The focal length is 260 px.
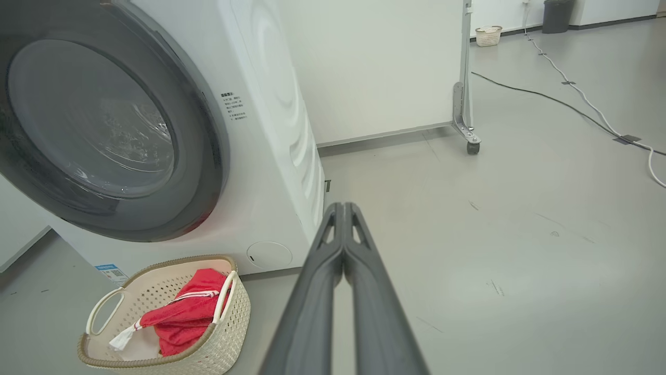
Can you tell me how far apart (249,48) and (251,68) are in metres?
0.038

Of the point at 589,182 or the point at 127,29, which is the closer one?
the point at 127,29

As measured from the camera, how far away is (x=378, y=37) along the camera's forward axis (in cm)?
83.6

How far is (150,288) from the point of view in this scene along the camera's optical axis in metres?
0.583

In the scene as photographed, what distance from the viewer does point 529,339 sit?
0.426m

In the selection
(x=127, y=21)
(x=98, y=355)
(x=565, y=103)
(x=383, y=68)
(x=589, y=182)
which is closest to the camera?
(x=127, y=21)

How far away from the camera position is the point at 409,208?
76.7cm

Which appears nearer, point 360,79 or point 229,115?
point 229,115

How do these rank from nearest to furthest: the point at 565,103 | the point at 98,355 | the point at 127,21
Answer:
the point at 127,21, the point at 98,355, the point at 565,103

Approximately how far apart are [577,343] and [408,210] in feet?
1.508

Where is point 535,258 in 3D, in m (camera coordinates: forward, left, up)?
(0.543, -0.440, -0.105)

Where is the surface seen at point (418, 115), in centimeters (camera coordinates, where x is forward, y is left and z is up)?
(98.9, -33.3, 36.7)

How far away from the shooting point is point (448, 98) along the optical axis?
94.3cm

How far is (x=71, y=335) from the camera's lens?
65.1 centimetres

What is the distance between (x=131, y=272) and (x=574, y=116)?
1.597 meters

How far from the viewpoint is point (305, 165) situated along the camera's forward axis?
69.3cm

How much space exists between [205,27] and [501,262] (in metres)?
0.693

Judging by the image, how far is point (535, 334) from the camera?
0.429 m

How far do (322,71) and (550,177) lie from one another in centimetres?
80.5

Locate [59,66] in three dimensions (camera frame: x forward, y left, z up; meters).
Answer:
(0.384, 0.441, 0.232)

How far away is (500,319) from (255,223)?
513 millimetres

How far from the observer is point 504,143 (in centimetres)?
93.4

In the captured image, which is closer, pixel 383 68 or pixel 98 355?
pixel 98 355
